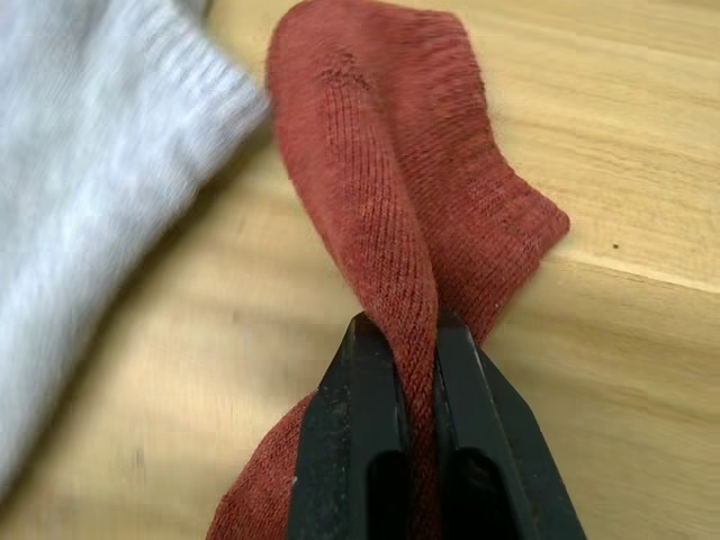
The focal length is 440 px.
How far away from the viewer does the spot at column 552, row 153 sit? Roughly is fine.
5 in
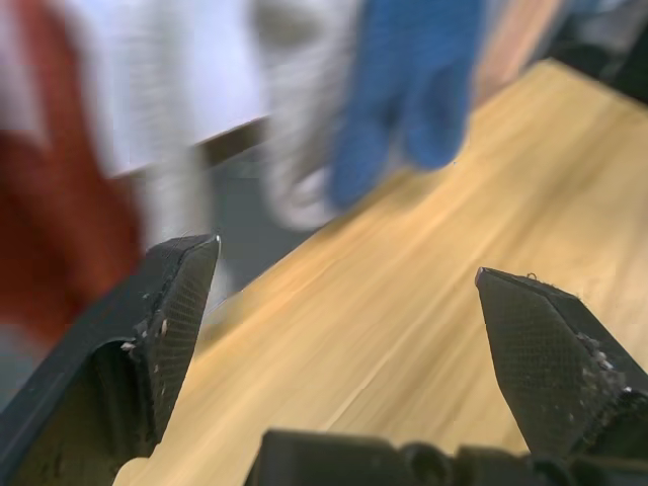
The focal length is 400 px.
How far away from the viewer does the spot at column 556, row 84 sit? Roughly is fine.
17 in
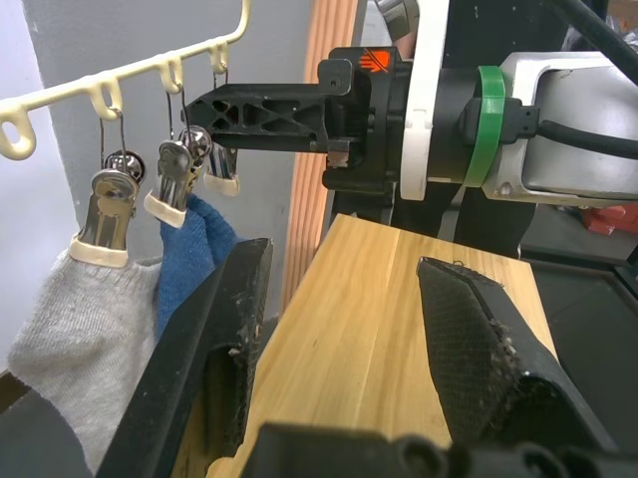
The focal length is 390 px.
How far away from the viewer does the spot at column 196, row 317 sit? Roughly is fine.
3 in
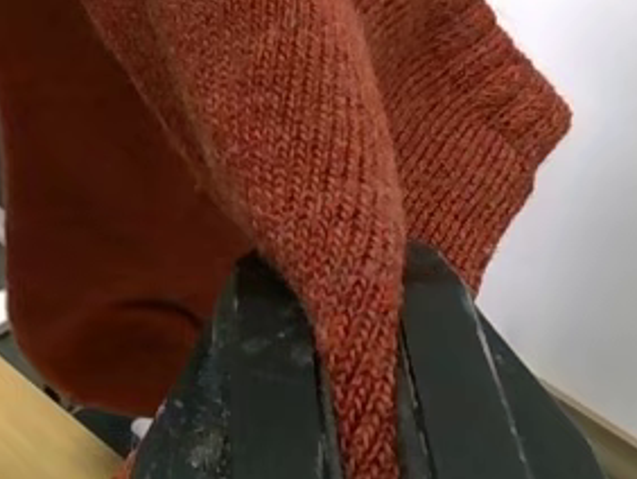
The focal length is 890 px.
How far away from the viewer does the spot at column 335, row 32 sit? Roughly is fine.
3 in
